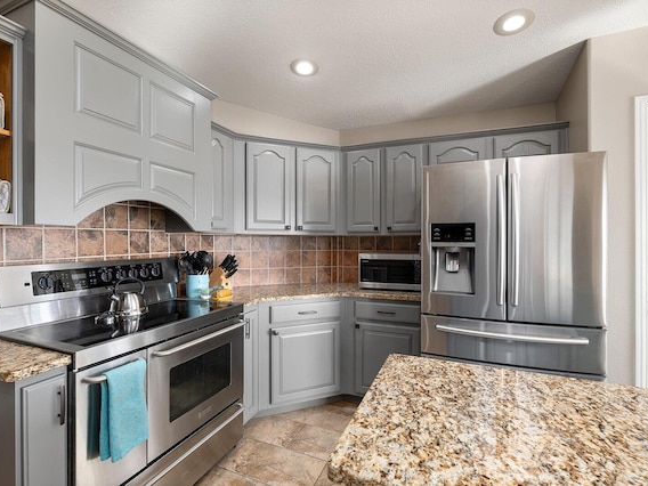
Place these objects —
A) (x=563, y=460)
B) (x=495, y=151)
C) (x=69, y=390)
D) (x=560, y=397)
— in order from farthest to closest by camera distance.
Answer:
1. (x=495, y=151)
2. (x=69, y=390)
3. (x=560, y=397)
4. (x=563, y=460)

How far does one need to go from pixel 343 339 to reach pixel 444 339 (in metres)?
0.84

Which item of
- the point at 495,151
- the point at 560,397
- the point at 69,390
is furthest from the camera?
the point at 495,151

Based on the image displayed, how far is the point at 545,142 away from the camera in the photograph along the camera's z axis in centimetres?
252

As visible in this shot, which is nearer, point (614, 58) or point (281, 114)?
point (614, 58)

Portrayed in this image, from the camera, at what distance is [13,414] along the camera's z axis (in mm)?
1086

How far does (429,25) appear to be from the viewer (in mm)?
1827

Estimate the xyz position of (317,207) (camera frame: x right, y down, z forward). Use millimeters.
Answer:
(-59, -317, 3037)

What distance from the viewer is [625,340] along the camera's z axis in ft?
6.38

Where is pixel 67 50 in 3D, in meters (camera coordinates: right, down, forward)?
(-1.08, -0.81, 1.42)

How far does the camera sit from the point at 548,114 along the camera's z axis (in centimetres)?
280

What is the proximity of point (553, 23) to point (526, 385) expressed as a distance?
188cm

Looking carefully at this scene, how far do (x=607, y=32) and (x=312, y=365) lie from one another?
2757 mm

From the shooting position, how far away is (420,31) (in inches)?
73.9

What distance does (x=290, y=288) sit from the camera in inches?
118

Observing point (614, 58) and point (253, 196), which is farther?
point (253, 196)

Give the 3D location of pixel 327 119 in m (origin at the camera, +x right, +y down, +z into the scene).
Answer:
(0.03, -1.13, 3.14)

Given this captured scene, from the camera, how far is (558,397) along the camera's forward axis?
0.89 meters

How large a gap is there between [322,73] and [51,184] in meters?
1.71

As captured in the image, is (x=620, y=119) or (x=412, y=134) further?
(x=412, y=134)

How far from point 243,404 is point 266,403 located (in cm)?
30

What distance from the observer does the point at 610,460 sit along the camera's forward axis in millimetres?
634

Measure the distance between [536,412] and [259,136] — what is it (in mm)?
2632
